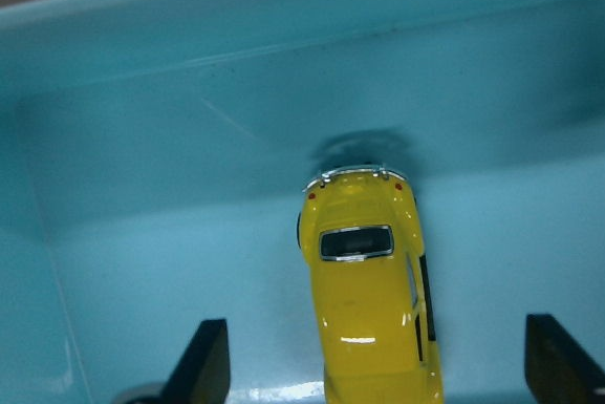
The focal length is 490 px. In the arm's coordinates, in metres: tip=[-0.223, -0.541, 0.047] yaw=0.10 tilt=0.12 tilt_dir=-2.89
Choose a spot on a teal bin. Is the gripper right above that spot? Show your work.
Teal bin: at (478, 47)
Going straight down, the gripper lands at: (374, 315)
Error right in the image ≈ 0.038 m
Error up in the image ≈ 0.092 m
Image right, in the arm's axes = (cos(yaw), sin(yaw)) = (cos(0.10), sin(0.10)) = (0.995, 0.100)
Image up, in the arm's axes = (-sin(yaw), cos(yaw)) = (-0.100, 0.995)
Move = error right × image right + error up × image up = 0.038 × (0.995, 0.100) + 0.092 × (-0.100, 0.995) = (0.029, 0.095) m
Goal = tip + move = (-0.223, -0.541) + (0.029, 0.095) = (-0.194, -0.446) m
Length of the move = √(0.029² + 0.095²) = 0.099 m
Lined up (within 0.02 m)? 0.099 ≥ 0.02, so no
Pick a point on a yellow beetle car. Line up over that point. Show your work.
Yellow beetle car: at (360, 231)
Going straight down, the gripper lands at: (374, 315)
Error right in the image ≈ -0.004 m
Error up in the image ≈ 0.029 m
Image right, in the arm's axes = (cos(yaw), sin(yaw)) = (cos(0.10), sin(0.10)) = (0.995, 0.100)
Image up, in the arm's axes = (-sin(yaw), cos(yaw)) = (-0.100, 0.995)
Move = error right × image right + error up × image up = -0.004 × (0.995, 0.100) + 0.029 × (-0.100, 0.995) = (-0.007, 0.028) m
Goal = tip + move = (-0.223, -0.541) + (-0.007, 0.028) = (-0.230, -0.513) m
Length of the move = √((-0.007)² + 0.028²) = 0.029 m
Lined up already (within 0.02 m)? 0.029 ≥ 0.02, so no
